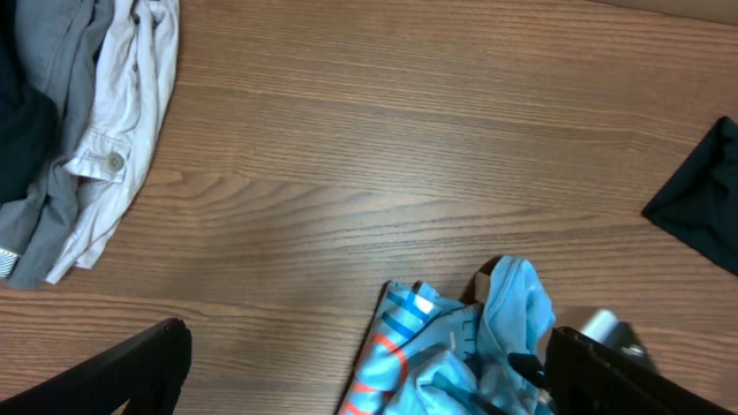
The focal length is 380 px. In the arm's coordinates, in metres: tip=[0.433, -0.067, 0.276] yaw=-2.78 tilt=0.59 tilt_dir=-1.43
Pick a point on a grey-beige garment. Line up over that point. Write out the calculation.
Grey-beige garment: pixel (60, 24)
Going straight down, the gripper lands at: (327, 274)
Offset right in the picture ≈ -0.209 m
Offset up in the picture ≈ 0.190 m
Picture right, in the arm's axes = (cos(yaw), sin(yaw)) = (cos(-2.78), sin(-2.78)) = (-0.935, -0.354)
Picture up, in the arm's axes = (-sin(yaw), cos(yaw)) = (0.354, -0.935)
Move = offset right · picture right + offset up · picture up = -0.209 · (-0.935, -0.354) + 0.190 · (0.354, -0.935) = (0.263, -0.104) m
Target = tip + move = (0.433, -0.067) + (0.263, -0.104) = (0.696, -0.171) m
Length of the move = √(0.263² + (-0.104)²) = 0.283 m
Lined up to begin with (within 0.02 m)? 0.283 ≥ 0.02, so no
